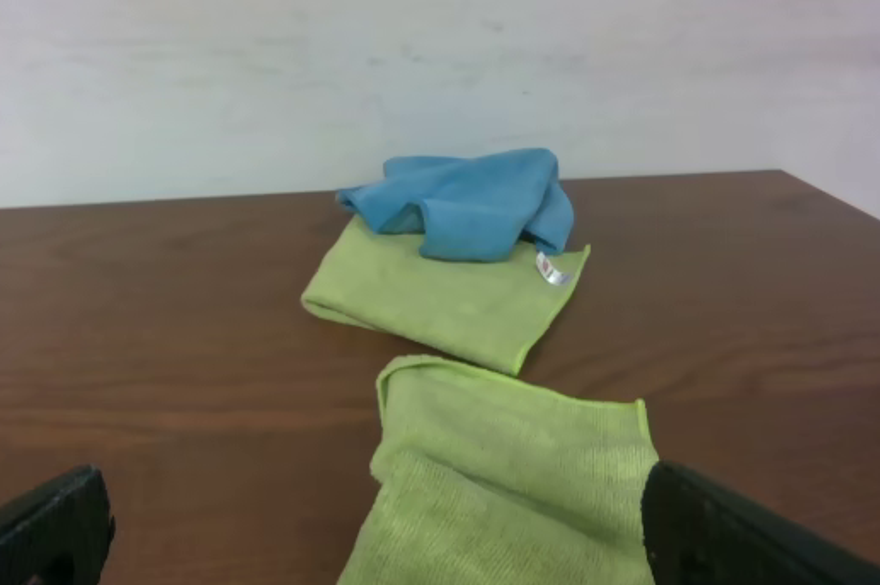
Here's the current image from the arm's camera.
Operator: What about the blue cloth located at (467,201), within 30cm of the jaw tips? Write 1 for yes and 0 for no.
Robot: 0
Operator: how far the small white tag from gripper fingers
Measure in centimeters. Digits only.
Robot: 39.4
